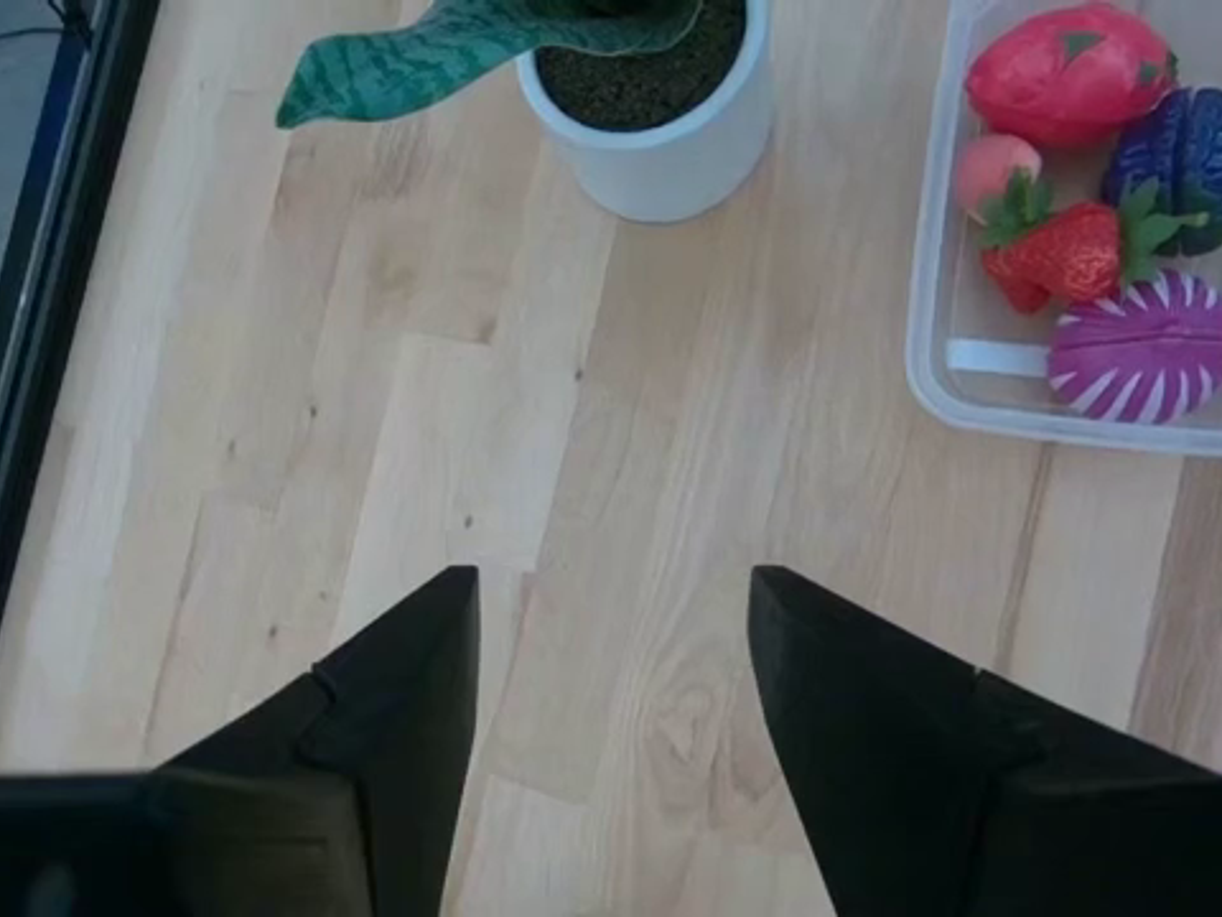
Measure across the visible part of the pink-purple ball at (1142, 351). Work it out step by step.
Real size ~ 4.6 cm
Edges: (1121, 299), (1172, 421)
Size in the image = sqrt((1172 - 1121)**2 + (421 - 299)**2) = 132 px
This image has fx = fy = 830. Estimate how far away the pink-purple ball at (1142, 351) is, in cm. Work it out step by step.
Distance from the camera = focal length * real size / size in the image = 830 * 4.6 / 132 = 28.9 cm
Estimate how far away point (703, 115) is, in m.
0.299
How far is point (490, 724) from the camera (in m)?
0.374
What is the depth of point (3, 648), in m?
0.463
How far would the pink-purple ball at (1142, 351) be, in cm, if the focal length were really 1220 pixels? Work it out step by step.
Distance from the camera = focal length * real size / size in the image = 1220 * 4.6 / 132 = 42.5 cm
